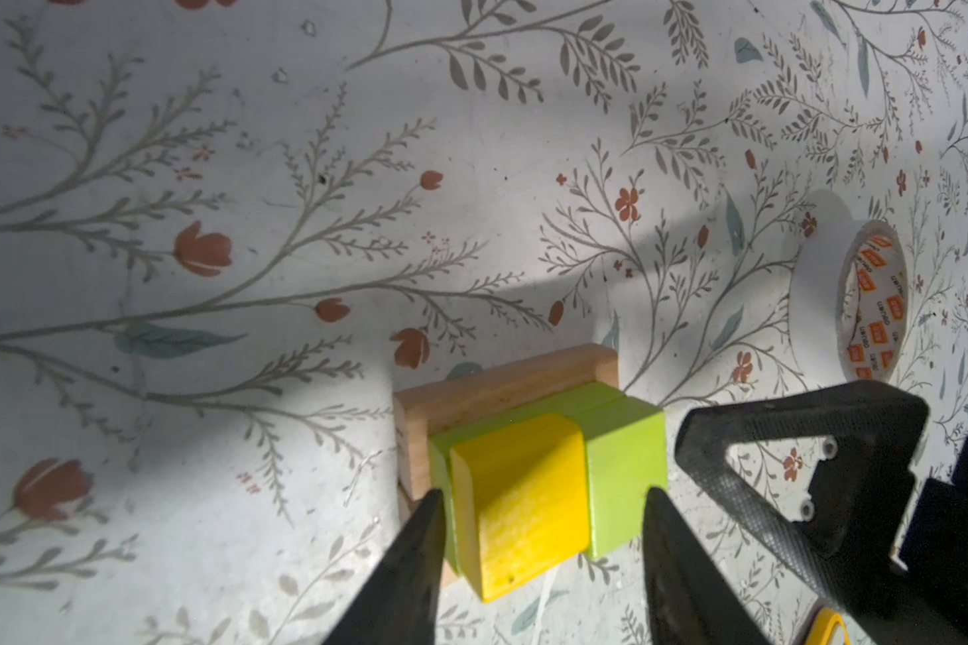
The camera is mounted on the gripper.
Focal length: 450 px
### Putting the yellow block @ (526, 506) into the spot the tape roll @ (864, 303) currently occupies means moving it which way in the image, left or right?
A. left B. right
B. right

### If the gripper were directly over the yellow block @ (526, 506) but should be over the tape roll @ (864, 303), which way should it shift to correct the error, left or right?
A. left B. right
B. right

